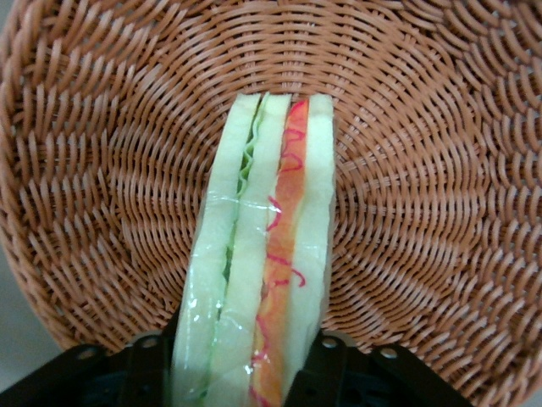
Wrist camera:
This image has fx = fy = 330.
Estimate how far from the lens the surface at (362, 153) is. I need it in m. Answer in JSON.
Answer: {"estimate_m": 0.182}
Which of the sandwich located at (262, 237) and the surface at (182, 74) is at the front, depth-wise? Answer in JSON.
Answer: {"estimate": "sandwich located at (262, 237)"}
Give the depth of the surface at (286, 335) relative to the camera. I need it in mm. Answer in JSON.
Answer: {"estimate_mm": 109}
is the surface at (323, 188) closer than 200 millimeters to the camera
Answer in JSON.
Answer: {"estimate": true}
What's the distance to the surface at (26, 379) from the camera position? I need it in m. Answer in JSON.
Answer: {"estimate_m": 0.096}
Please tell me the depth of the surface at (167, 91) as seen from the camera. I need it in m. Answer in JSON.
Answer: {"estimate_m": 0.181}
